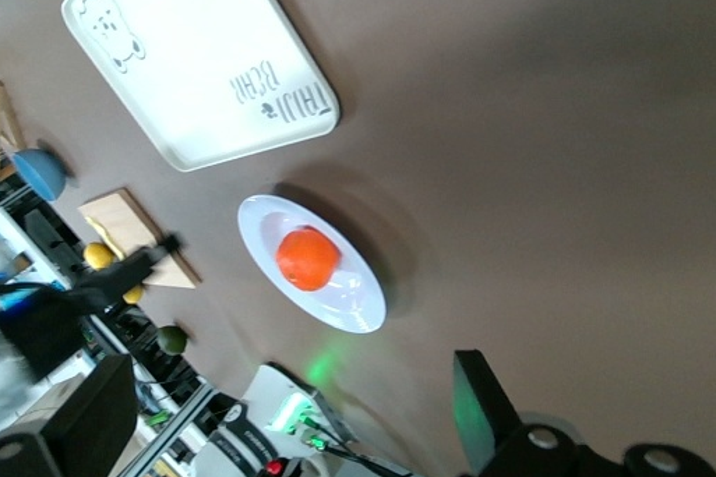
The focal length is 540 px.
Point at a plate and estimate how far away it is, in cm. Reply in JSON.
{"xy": [351, 306], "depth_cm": 67.0}
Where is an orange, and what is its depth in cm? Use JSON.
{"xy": [307, 257], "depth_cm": 60.6}
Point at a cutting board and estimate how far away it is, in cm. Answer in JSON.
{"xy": [115, 215], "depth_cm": 110.2}
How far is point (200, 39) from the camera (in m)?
0.559
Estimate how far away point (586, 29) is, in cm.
31.9
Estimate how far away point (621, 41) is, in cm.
31.0
